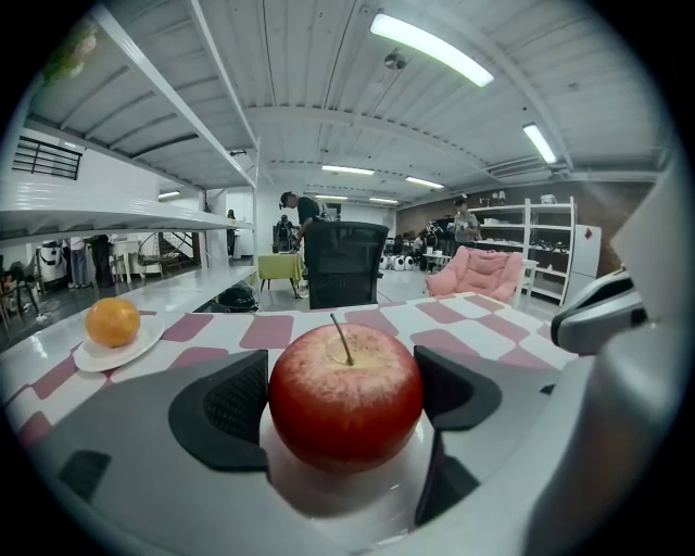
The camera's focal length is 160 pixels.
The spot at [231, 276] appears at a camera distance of 1.09 metres.
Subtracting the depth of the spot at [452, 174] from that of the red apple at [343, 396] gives -3.65 metres.
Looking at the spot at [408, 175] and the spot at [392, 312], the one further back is the spot at [408, 175].
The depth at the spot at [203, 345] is 0.15 metres.
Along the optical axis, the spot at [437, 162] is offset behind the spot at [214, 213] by 1.88 metres.
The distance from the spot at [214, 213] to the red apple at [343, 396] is 2.01 metres.
